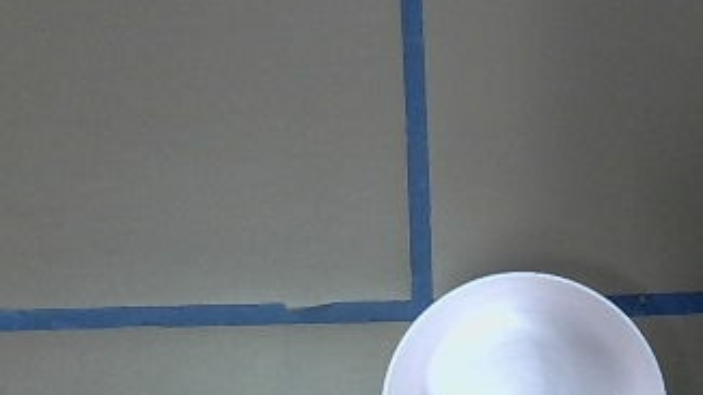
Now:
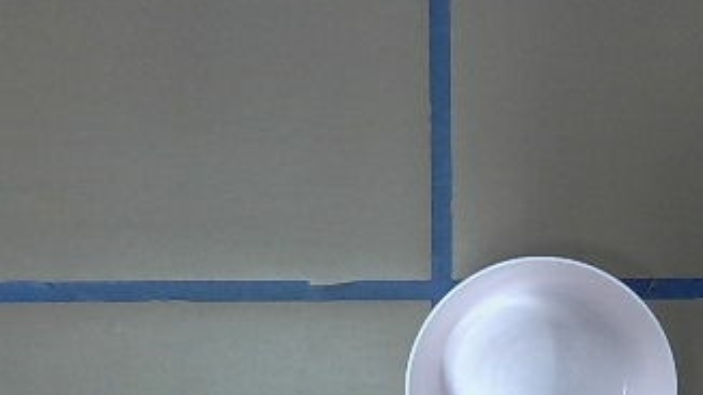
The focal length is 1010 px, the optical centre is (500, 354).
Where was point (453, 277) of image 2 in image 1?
[433, 296]
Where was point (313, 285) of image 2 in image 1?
[290, 308]
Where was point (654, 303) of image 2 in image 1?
[643, 319]
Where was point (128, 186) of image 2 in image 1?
[100, 211]
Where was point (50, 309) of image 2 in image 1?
[23, 339]
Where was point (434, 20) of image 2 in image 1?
[409, 31]
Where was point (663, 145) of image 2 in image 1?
[650, 155]
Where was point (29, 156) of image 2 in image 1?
out of view
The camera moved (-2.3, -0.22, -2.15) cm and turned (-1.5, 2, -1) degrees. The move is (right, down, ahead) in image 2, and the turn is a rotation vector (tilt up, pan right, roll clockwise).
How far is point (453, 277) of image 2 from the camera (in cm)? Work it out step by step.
Same point in image 1: (433, 296)
Lens distortion: small
With the camera's turn undone = (433, 296) rotated by (1.5, -2, 1) degrees = (399, 268)
Disparity in x = 399 - 453 = -54 px
Pixels from centre = 399 - 500 = -101 px
Depth = (focal length * move right - pixels from centre * move ahead) / disparity = (1010 * (-2.3) - (-101) * (-2.15)) / (-54) = (-2323 - 217.15) / (-54) = -2540.15 / (-54) = 47.0 cm
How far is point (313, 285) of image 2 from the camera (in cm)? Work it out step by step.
Same point in image 1: (290, 308)
Lens distortion: small
With the camera's turn undone = (290, 308) rotated by (1.5, -2, 1) degrees = (254, 277)
Disparity in x = 254 - 313 = -59 px
Pixels from centre = 254 - 500 = -246 px
Depth = (focal length * move right - pixels from centre * move ahead) / disparity = (1010 * (-2.3) - (-246) * (-2.15)) / (-59) = (-2323 - 528.9) / (-59) = -2851.9 / (-59) = 48.3 cm
